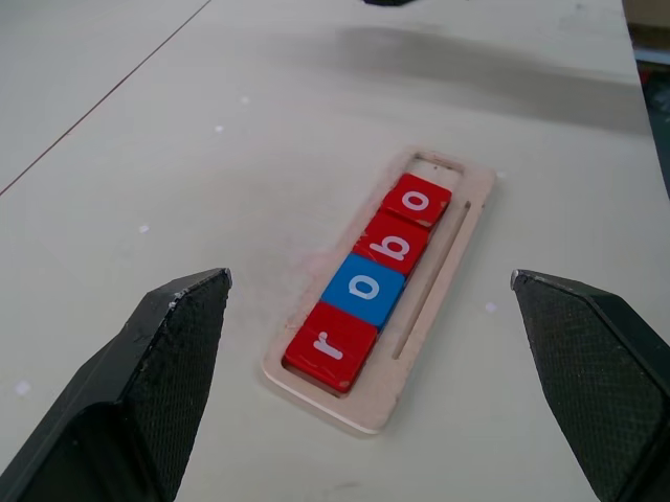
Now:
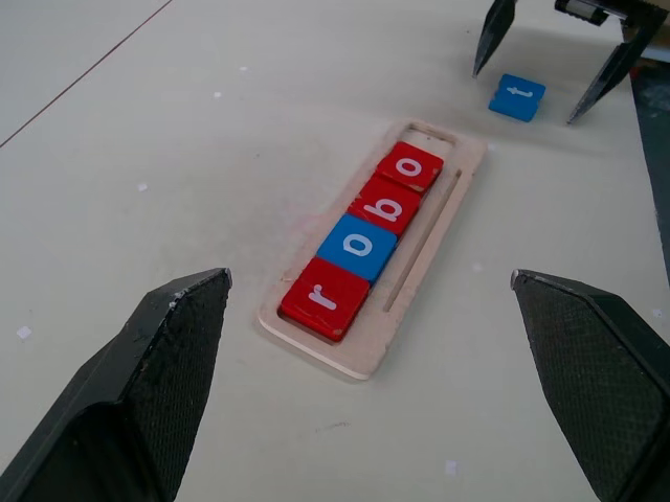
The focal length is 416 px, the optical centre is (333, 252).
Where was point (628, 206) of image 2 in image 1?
[648, 234]
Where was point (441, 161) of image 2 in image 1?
[448, 193]
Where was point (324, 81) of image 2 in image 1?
[327, 111]
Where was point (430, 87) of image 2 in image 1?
[436, 113]
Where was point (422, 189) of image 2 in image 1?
[430, 224]
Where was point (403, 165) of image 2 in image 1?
[410, 199]
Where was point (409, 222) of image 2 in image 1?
[417, 260]
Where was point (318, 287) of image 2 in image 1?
[324, 334]
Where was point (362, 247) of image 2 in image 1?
[369, 289]
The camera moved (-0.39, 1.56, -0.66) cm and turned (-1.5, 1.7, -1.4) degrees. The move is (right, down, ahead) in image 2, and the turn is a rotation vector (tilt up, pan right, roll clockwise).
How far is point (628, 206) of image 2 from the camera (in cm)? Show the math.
Match in image 1: (648, 234)
Lens distortion: too large to triangulate
Depth ≈ 23.9 cm
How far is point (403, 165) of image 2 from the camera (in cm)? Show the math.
Match in image 1: (410, 199)
Lens distortion: small
Without the rotation = (410, 199) rotated by (1.5, -1.7, 1.4) degrees = (399, 190)
Shift in y = 190 - 165 = 25 px
Pixels from centre = 190 - 252 = -62 px
Depth = (focal length × move down - pixels from centre × move ahead) / shift = (416 × 1.56 - (-62) × (-0.66)) / 25 = (648.96 - 40.92) / 25 = 608.04 / 25 = 24.3 cm
